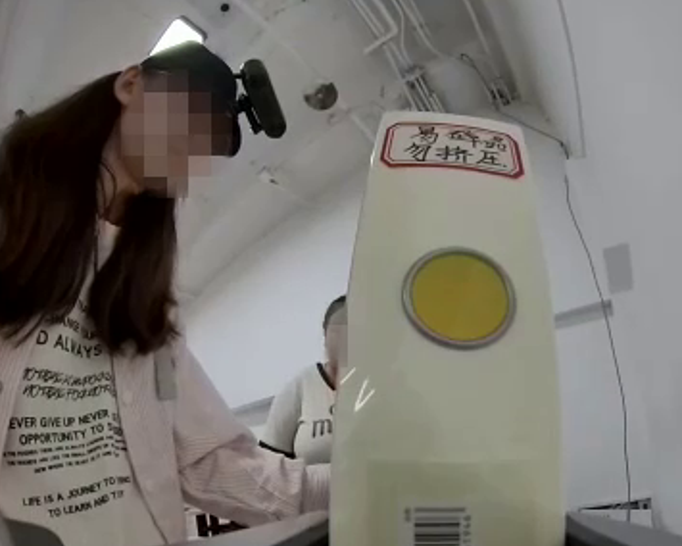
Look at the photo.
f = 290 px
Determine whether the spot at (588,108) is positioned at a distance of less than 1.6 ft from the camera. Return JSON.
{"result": false}
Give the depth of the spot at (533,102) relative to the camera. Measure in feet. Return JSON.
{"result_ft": 5.2}
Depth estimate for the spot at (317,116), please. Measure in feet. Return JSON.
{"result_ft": 7.0}
